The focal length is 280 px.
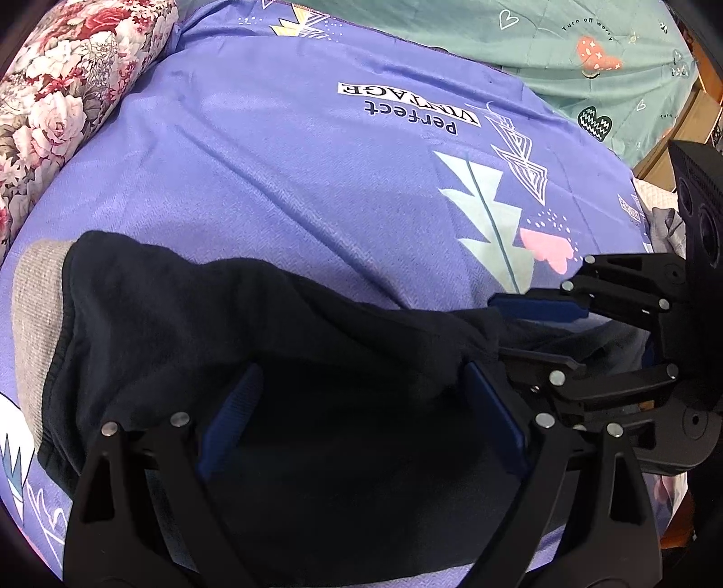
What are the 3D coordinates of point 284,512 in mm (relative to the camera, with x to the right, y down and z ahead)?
(-30, 88, 80)

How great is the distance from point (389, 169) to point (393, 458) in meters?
0.199

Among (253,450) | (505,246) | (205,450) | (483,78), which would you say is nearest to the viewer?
(205,450)

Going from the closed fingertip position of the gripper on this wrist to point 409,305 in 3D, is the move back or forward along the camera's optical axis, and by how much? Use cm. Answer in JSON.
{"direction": "forward", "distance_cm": 2.7}

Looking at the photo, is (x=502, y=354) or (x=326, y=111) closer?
(x=502, y=354)

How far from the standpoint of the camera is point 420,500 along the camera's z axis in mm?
96

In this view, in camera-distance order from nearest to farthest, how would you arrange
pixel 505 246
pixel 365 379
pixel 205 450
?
pixel 205 450 → pixel 365 379 → pixel 505 246

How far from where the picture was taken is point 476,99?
322 mm

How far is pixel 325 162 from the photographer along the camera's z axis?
195 millimetres

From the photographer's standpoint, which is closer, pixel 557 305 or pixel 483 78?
pixel 557 305

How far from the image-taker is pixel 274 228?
162mm

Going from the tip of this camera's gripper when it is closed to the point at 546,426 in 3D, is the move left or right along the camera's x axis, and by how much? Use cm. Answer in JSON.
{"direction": "right", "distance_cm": 5.7}

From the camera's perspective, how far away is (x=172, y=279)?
0.306 ft

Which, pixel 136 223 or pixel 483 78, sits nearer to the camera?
pixel 136 223

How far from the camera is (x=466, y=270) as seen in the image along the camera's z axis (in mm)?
183

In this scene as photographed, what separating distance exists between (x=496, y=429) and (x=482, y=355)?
54mm

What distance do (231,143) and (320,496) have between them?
0.235m

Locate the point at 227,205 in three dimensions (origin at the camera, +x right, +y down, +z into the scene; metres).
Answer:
(-0.087, -0.054, 0.161)

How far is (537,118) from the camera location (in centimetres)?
35.2

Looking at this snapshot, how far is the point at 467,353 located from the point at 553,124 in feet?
1.721

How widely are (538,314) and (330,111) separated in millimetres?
237

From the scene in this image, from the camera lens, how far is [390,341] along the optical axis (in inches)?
4.92

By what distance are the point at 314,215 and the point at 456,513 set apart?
0.603ft

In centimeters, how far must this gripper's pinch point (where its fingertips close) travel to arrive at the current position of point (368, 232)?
8.3

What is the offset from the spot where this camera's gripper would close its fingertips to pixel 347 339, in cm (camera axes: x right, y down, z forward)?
(-0.6, -1.2, -0.9)

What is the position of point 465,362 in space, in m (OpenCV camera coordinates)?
(0.051, 0.036, 0.125)

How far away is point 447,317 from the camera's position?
0.135m
